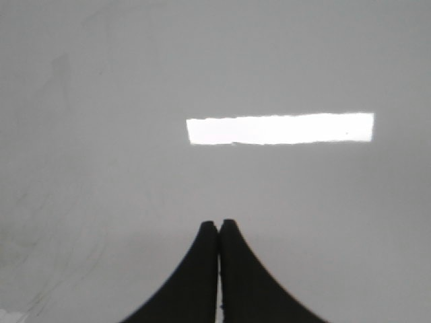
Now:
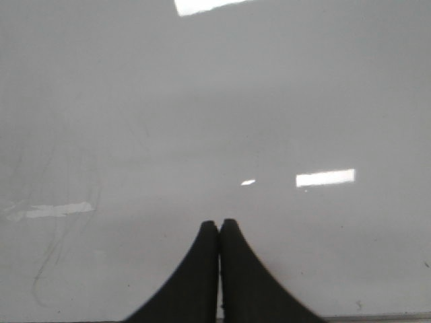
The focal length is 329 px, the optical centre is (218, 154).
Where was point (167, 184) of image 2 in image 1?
[169, 252]
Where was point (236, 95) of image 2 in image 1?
[244, 185]
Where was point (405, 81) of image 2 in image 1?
[385, 199]
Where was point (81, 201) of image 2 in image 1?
[84, 254]
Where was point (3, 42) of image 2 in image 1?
[65, 112]
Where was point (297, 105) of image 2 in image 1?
[295, 202]
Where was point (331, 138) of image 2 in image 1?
[322, 235]
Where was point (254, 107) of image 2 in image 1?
[258, 196]
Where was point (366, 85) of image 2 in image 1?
[353, 196]
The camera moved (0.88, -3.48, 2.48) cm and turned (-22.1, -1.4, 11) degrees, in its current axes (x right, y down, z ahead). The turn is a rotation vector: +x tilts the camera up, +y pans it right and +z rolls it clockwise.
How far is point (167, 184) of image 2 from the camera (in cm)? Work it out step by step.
Match in image 1: (169, 252)
Lens distortion: small
Corrected for the turn = (169, 252) rotated by (22.1, 1.4, -11) degrees = (186, 129)
Disparity in y = 129 - 184 = -55 px
Pixels from centre = 129 - 154 = -25 px
Depth = (focal length * move down - pixels from centre * move ahead) / disparity = (329 * (-3.48) - (-25) * 2.48) / (-55) = (-1144.92 - (-62)) / (-55) = -1082.92 / (-55) = 19.7 cm
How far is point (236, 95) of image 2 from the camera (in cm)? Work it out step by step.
Match in image 1: (244, 185)
Lens distortion: small
Corrected for the turn = (244, 185) rotated by (22.1, 1.4, -11) degrees = (246, 49)
Disparity in y = 49 - 95 = -46 px
Pixels from centre = 49 - 154 = -105 px
Depth = (focal length * move down - pixels from centre * move ahead) / disparity = (329 * (-3.48) - (-105) * 2.48) / (-46) = (-1144.92 - (-260.4)) / (-46) = -884.52 / (-46) = 19.2 cm
